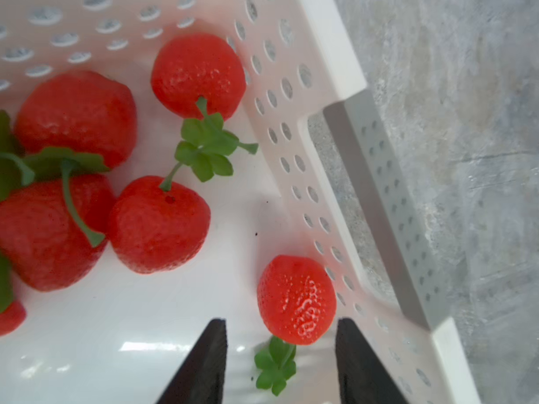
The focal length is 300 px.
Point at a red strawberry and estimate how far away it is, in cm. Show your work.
Pixel: (158, 222)
Endpoints: (114, 206), (200, 249)
Size in the image = sqrt((200 - 114)^2 + (249 - 206)^2) = 96 px
Real size ≈ 3.6 cm
Depth = focal length * real size / size in the image = 300 * 3.6 / 96 = 11.2 cm
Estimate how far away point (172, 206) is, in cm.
11.9
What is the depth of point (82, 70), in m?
0.12
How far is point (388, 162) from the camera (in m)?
0.10
